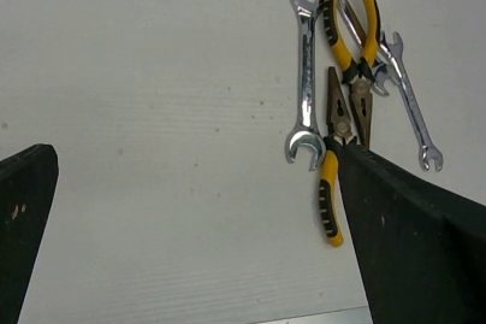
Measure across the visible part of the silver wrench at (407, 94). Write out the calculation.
Real size ≈ 13.2 cm
Endpoints: (389, 42), (433, 166)
Size in the image = √((433 − 389)² + (166 − 42)²) = 132 px
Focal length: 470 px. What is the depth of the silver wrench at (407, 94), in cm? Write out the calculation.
Distance = focal length × real size / size in the image = 470 × 13.2 / 132 = 47.0 cm
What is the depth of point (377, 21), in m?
0.461
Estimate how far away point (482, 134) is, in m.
0.493
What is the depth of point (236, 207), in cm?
40.4
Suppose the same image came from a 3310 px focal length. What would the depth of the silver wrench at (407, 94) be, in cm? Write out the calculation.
Distance = focal length × real size / size in the image = 3310 × 13.2 / 132 = 331.0 cm
